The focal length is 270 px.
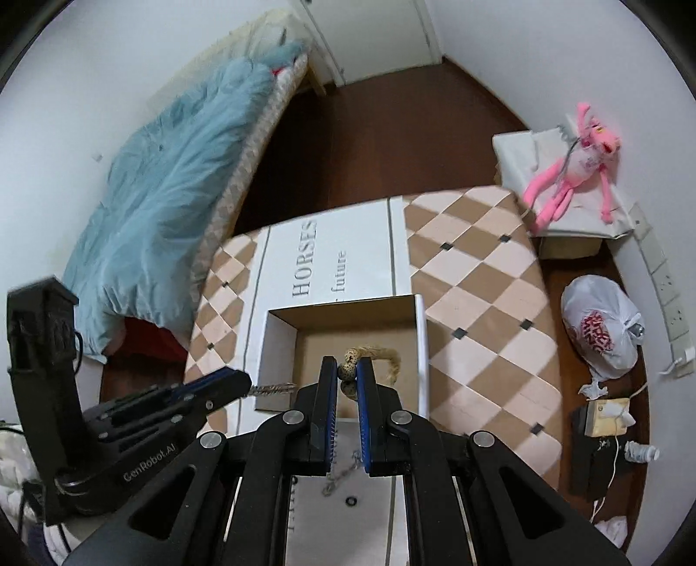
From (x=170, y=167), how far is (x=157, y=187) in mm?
82

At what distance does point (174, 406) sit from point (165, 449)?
0.124 feet

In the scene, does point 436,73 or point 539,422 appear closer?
point 539,422

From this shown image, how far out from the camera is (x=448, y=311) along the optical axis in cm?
30.5

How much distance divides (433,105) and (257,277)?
4.959ft

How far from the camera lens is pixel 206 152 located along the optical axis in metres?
0.60

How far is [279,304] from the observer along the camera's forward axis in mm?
403

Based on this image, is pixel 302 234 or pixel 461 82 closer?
pixel 302 234

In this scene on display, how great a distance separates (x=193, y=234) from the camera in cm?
54.1

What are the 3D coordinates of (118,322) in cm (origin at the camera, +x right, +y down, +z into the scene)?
(-56.7, 6.5, 48.8)

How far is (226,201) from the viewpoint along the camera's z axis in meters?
0.65

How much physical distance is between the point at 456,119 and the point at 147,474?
5.270 ft

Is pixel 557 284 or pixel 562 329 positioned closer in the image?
pixel 562 329

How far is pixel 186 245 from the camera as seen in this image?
0.51m

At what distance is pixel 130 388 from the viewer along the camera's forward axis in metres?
1.18

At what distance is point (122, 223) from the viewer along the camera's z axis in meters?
0.73

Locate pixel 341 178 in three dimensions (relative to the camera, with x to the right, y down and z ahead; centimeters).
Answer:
(-2.0, -55.9, 118.7)
